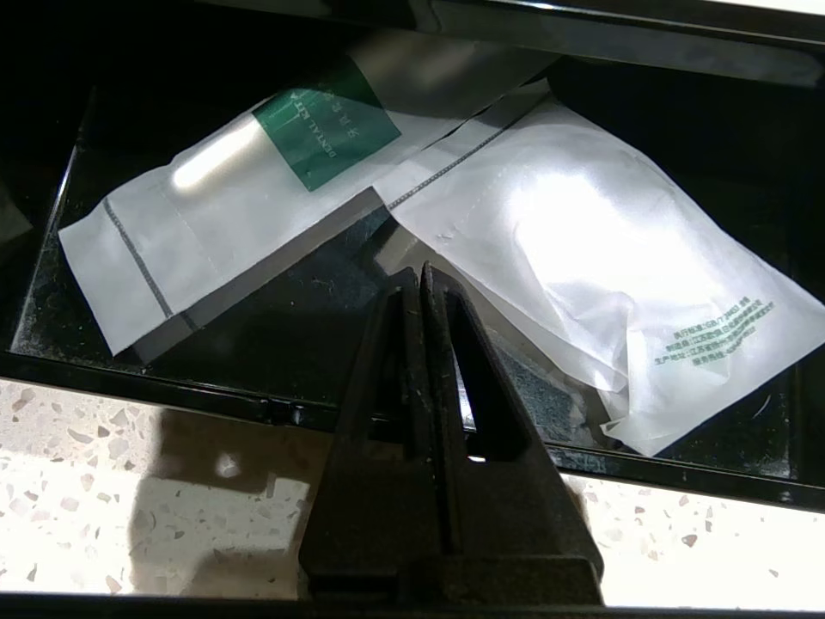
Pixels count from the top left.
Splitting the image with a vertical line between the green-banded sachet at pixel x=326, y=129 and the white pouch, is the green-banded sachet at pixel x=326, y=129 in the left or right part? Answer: Left
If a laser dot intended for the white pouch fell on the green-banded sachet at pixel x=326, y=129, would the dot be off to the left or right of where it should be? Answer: Left
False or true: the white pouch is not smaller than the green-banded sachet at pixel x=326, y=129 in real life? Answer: True
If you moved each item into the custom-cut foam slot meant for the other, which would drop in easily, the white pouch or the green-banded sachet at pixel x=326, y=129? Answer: The green-banded sachet
